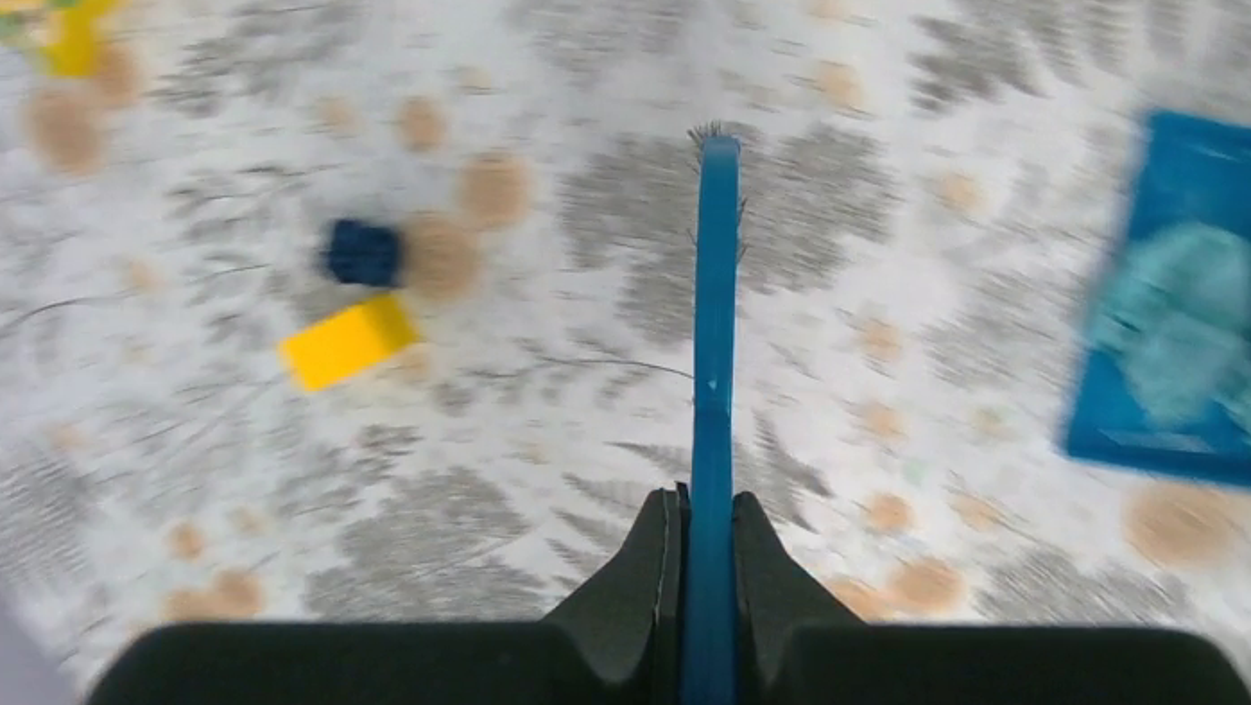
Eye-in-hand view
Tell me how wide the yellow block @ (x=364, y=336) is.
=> ~2.6 cm
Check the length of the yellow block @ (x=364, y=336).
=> ~5.4 cm
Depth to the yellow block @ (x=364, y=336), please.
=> ~31.9 cm
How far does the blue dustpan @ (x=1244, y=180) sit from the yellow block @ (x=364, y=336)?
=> ~33.7 cm
